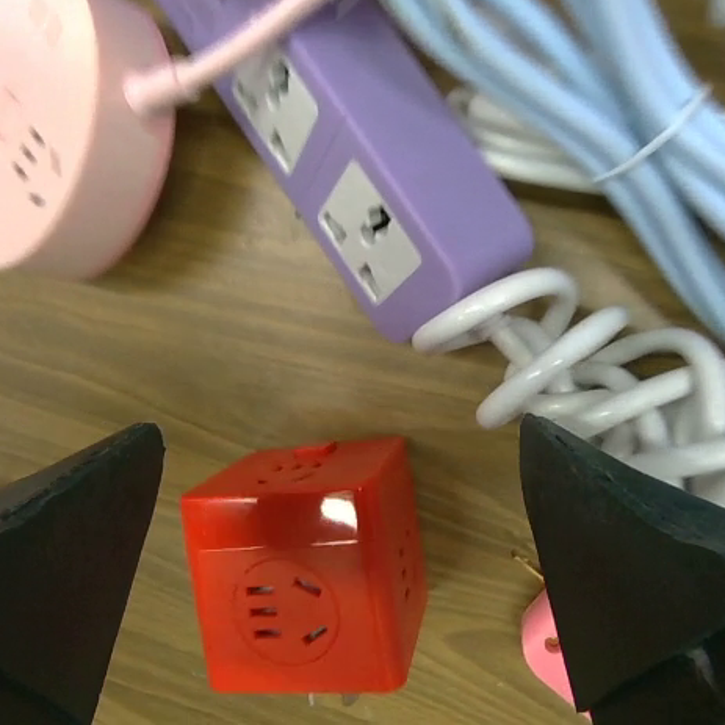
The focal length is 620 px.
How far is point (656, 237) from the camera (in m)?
0.163
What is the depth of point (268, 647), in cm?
17.0
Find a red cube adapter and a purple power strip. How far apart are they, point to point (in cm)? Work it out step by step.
Red cube adapter: pixel (302, 536), depth: about 16.6 cm
Purple power strip: pixel (448, 232), depth: about 16.1 cm
Offset in the image plane: about 8.9 cm
Depth offset = 16.6 - 16.1 = 0.5 cm
Distance = sqrt(offset in the image plane^2 + depth offset^2) = sqrt(8.9^2 + 0.5^2) = 8.9 cm
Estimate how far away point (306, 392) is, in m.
0.228
